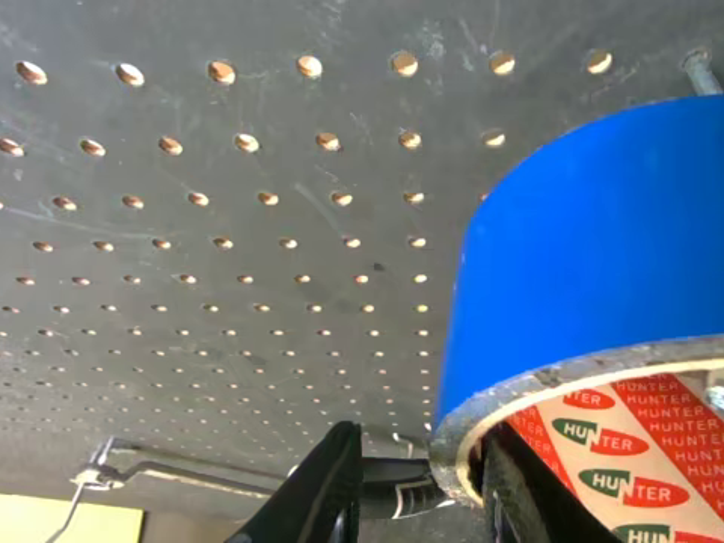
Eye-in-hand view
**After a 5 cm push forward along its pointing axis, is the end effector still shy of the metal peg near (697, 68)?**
no

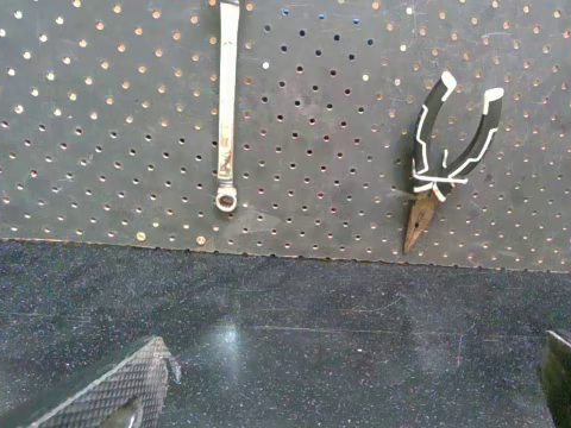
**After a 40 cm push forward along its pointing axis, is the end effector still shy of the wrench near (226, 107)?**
no

